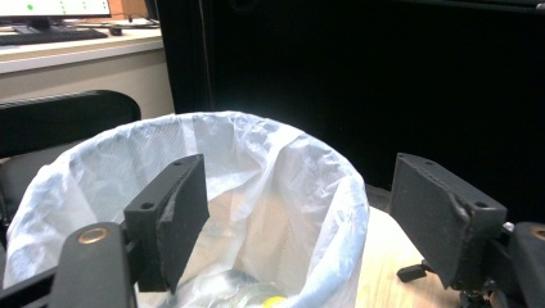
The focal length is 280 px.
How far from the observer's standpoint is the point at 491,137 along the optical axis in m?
1.008

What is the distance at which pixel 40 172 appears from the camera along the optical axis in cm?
20.0

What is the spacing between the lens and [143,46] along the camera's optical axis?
150.9cm

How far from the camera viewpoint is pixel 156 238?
67mm

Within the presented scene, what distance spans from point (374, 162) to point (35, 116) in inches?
48.26

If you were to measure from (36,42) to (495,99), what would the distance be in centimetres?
186.8

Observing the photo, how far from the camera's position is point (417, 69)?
3.441 ft

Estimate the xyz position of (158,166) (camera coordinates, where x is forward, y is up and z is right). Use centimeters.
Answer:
(30.2, -1.3, -12.3)

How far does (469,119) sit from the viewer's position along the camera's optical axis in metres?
1.020

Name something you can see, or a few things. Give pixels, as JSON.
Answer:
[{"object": "white bag liner", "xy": [212, 186]}]

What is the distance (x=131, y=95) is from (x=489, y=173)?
5.757 ft

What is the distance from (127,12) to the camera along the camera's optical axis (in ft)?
6.380

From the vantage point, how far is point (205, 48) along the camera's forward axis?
4.744ft

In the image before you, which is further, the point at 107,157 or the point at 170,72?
the point at 170,72

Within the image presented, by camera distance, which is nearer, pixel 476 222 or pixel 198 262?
pixel 476 222

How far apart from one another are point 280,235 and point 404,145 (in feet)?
3.345

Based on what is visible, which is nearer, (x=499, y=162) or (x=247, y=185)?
(x=247, y=185)

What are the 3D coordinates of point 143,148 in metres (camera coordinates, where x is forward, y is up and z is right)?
(0.282, 0.006, -0.131)
